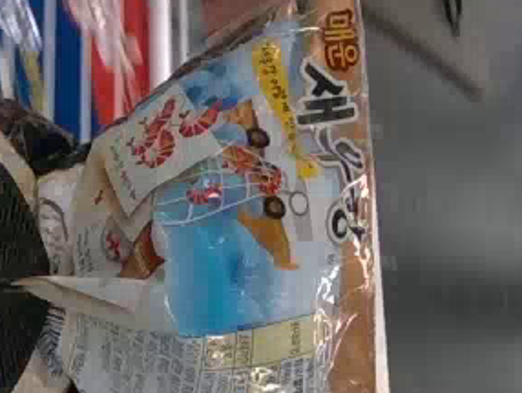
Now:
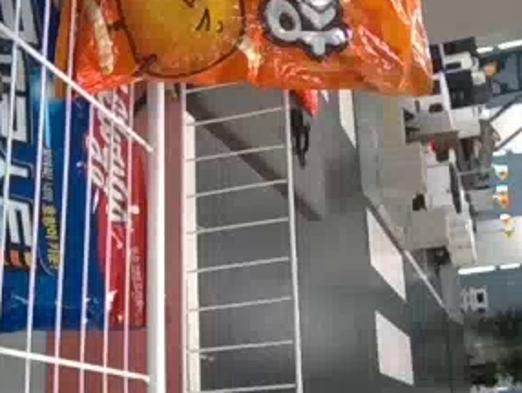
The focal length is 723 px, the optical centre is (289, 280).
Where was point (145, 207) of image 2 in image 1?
[146, 56]
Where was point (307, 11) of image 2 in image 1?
out of view
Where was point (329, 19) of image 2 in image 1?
out of view
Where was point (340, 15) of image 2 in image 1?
out of view
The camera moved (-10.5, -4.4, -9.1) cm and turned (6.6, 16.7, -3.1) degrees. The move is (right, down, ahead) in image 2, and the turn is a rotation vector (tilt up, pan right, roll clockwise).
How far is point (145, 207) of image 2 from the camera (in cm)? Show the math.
In image 1: (146, 56)
Lens distortion: small
With the camera's turn undone = (146, 56) rotated by (-6.6, -16.7, 3.1) degrees = (-73, 113)
Shift in x = -73 - 145 = -218 px
Pixels from centre = -73 - 289 = -362 px
Depth = (focal length × move right - pixels from centre × move ahead) / shift = (723 × (-10.5) - (-362) × (-9.1)) / (-218) = (-7591.5 - 3294.2) / (-218) = -10885.7 / (-218) = 49.9 cm
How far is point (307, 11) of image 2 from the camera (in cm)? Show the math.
In image 1: out of view, so can't triangulate
Depth by eye ≈ 43.4 cm
